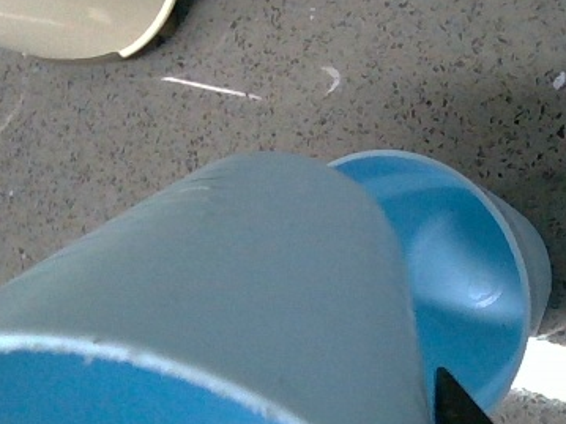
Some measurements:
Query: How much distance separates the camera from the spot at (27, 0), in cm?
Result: Maybe 26.1 cm.
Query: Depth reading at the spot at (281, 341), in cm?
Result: Its depth is about 6.9 cm.
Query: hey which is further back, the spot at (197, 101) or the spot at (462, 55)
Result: That would be the spot at (197, 101).
